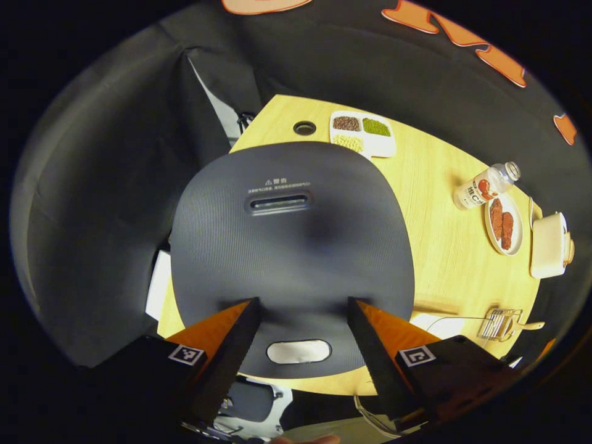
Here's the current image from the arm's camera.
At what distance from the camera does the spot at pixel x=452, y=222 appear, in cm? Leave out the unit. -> 32.9
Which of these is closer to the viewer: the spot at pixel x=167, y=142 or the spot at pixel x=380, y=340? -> spot at pixel x=380, y=340
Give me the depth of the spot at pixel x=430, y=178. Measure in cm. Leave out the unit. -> 36.8
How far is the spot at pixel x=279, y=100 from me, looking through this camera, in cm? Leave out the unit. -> 46.1
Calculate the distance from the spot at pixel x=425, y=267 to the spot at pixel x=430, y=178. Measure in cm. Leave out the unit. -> 23.2
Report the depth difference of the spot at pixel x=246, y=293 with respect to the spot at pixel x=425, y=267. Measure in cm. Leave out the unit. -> -15.6
